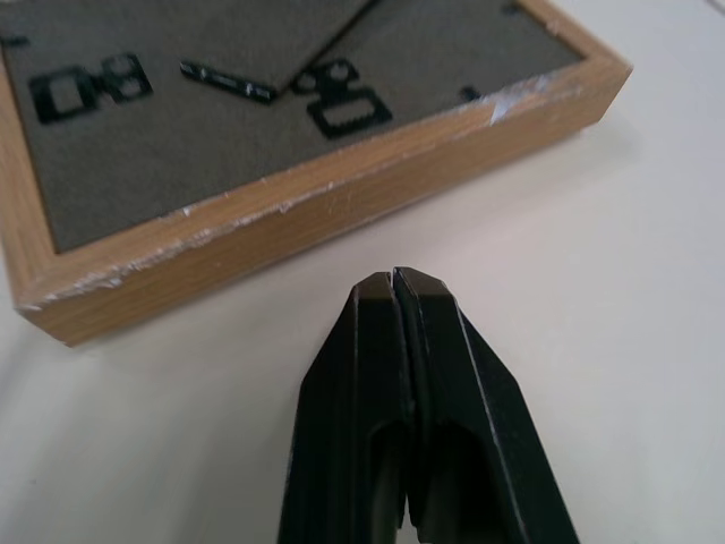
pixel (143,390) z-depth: 10.8 cm
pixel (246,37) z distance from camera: 13.6 cm
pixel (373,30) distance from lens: 14.3 cm
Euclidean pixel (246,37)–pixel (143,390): 10.7 cm
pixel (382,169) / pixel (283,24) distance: 6.7 cm
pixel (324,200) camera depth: 10.9 cm
